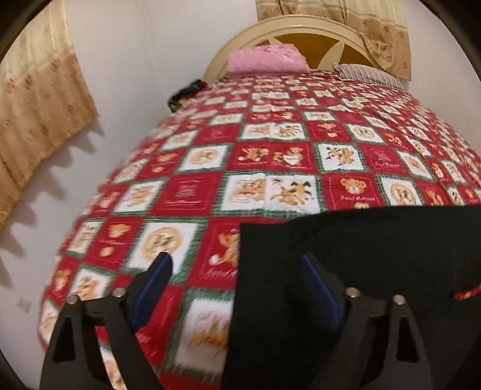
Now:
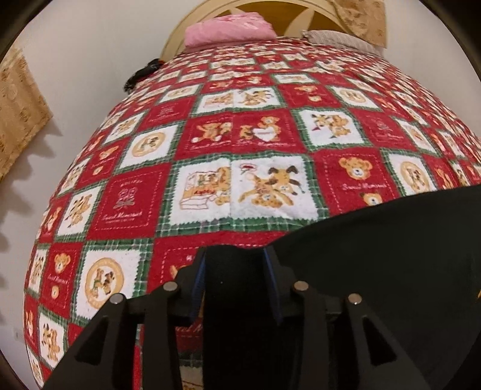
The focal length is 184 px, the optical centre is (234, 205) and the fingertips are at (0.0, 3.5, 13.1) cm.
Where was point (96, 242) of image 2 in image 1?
[158, 217]
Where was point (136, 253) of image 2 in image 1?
[194, 225]
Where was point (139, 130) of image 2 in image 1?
[194, 145]
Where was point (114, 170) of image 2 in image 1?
[174, 171]
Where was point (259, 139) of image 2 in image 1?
[287, 163]
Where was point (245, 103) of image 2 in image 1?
[279, 135]
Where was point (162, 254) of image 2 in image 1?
[214, 227]
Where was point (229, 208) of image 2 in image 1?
[263, 203]
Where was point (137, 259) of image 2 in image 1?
[195, 228]
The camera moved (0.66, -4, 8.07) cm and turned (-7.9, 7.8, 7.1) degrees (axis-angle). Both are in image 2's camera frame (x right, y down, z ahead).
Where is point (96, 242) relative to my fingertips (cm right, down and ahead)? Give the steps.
Match in image 1: (158, 217)
Lens distortion: too large to triangulate
Estimated depth ≈ 15.3 cm
Right of the camera ≈ -14.9 cm
Down from the camera ≈ 4.0 cm
From the fingertips = (right, down, depth) - fingertips = (-14.9, 4.0, 15.3) - (0.0, 3.5, 13.1) = (-14.9, 0.5, 2.2) cm
Between the fingers? no
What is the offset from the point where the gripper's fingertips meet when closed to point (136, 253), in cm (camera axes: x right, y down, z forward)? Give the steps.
Match in image 1: (194, 225)
Lens distortion: too large to triangulate
Estimated depth ≈ 14.2 cm
Right of the camera ≈ -8.6 cm
Down from the camera ≈ 4.2 cm
From the fingertips = (right, down, depth) - fingertips = (-8.6, 4.2, 14.2) - (0.0, 3.5, 13.1) = (-8.6, 0.7, 1.1) cm
Between the fingers? no
